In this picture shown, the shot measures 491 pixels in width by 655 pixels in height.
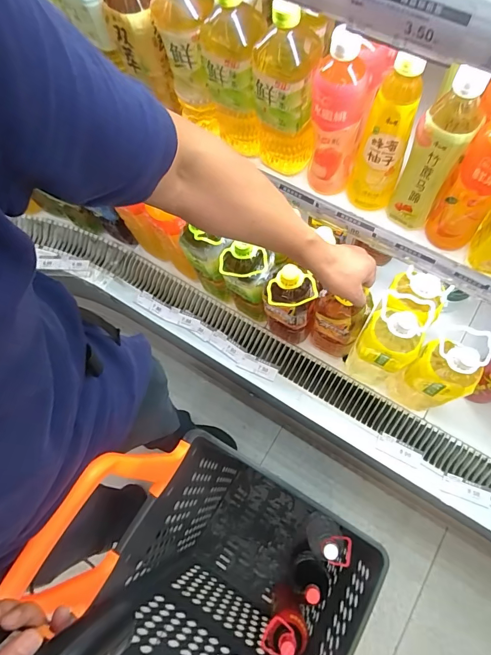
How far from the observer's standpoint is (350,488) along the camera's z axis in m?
1.300

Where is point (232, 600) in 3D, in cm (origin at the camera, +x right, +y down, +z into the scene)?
(-3.1, 77.9, 107.5)

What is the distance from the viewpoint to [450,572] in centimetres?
120.0

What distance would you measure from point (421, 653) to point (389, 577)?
0.767 ft

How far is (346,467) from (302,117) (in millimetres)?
1155

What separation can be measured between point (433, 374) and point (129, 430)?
19.89 inches

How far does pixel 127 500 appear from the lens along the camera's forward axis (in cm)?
107.7

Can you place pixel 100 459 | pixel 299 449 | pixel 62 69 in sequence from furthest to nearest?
pixel 299 449, pixel 100 459, pixel 62 69

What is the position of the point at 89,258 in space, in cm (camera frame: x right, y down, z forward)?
(-45.8, -20.5, 115.1)

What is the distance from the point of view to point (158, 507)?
731 millimetres

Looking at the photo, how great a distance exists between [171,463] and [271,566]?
28.89 inches

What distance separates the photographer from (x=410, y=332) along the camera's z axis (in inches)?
23.65

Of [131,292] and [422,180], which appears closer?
[422,180]

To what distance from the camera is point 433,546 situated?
1.209 metres

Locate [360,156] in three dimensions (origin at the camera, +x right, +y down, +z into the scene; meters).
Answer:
(0.159, -0.234, 0.503)

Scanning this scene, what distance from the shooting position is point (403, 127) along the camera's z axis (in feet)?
1.424

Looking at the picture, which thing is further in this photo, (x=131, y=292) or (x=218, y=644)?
(x=131, y=292)

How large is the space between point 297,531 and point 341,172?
3.609 feet

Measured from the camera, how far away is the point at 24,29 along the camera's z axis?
0.632 ft

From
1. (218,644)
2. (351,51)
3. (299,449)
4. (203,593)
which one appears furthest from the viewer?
(299,449)

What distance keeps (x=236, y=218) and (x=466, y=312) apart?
746 mm

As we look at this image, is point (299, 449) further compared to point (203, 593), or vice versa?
point (299, 449)

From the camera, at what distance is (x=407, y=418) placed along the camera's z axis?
854 millimetres
